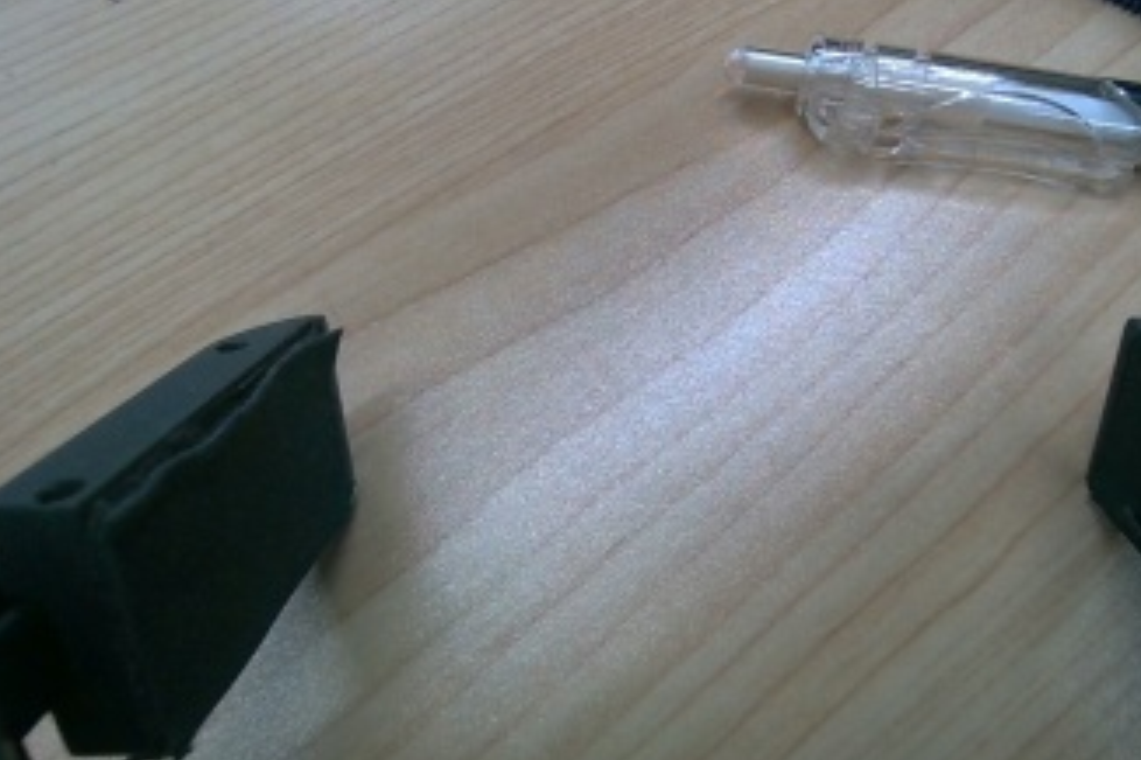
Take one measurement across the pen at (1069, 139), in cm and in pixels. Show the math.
True size ≈ 1.4 cm
Edges: (1064, 180), (1078, 79)
Apparent size = √((1078 − 1064)² + (180 − 79)²) = 102 px
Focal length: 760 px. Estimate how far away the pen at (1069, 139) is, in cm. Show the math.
Depth = focal length × true size / apparent size = 760 × 1.4 / 102 = 10.4 cm
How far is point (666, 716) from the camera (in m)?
0.087
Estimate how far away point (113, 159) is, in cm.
11.5
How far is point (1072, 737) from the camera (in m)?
0.087
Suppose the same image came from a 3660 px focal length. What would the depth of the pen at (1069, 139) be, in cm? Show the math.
Depth = focal length × true size / apparent size = 3660 × 1.4 / 102 = 50.2 cm
